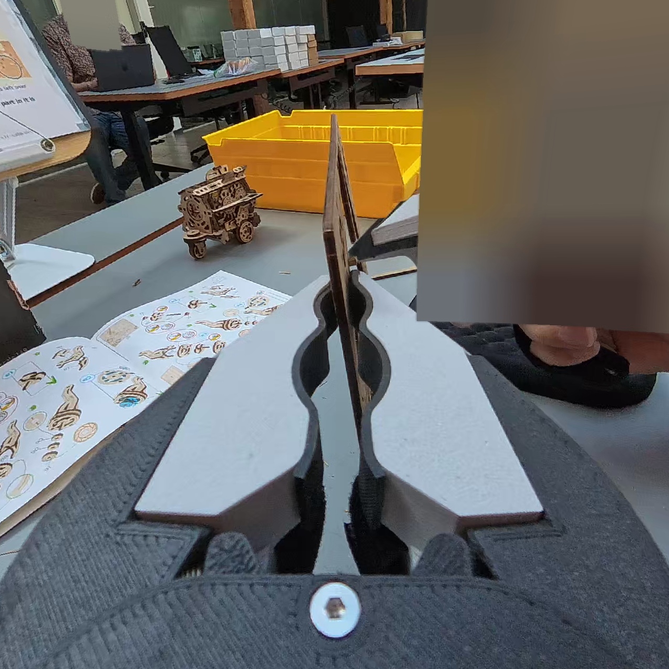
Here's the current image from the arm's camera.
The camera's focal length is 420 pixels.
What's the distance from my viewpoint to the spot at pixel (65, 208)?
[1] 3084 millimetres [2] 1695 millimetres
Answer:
[1] 3084 millimetres
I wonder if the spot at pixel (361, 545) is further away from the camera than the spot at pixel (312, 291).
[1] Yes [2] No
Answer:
[1] Yes
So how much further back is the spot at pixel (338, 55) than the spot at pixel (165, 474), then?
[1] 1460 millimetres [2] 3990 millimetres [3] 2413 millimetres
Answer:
[2] 3990 millimetres
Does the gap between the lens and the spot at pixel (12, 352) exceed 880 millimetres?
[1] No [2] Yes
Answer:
[1] No
